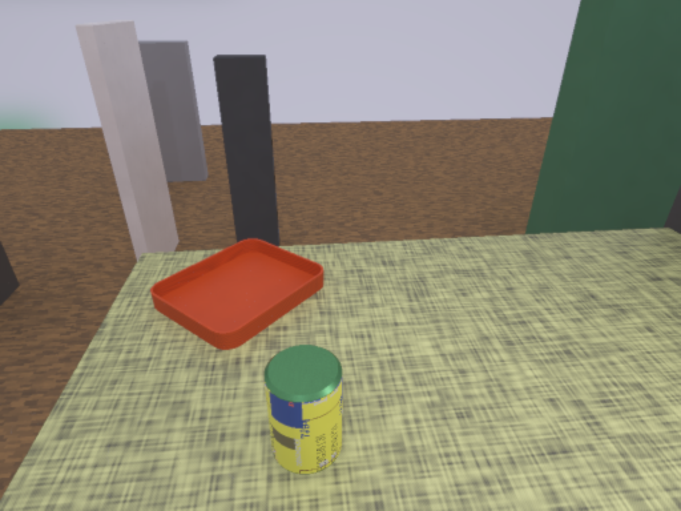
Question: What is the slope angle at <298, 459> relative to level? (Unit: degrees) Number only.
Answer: 90

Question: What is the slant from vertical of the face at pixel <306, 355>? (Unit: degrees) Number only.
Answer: 90

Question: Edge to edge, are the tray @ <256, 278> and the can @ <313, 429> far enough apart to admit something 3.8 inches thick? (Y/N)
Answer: Y

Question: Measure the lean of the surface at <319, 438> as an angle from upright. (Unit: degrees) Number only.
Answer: 0

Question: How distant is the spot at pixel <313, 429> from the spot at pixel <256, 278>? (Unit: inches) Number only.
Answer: 14.9

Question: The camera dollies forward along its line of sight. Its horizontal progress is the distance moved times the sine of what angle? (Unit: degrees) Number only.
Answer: 60

